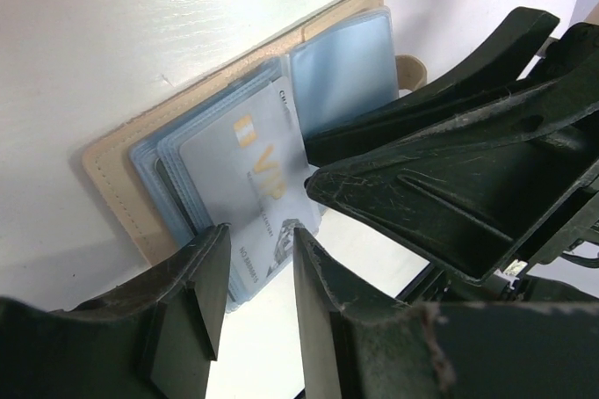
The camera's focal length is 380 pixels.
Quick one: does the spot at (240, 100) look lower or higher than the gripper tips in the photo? Higher
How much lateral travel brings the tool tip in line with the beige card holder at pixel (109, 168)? Left by 4.8 cm
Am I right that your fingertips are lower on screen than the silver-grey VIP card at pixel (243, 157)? Yes
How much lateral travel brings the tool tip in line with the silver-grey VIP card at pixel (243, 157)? Left by 0.7 cm
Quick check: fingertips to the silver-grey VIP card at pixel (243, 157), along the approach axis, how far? 2.5 cm
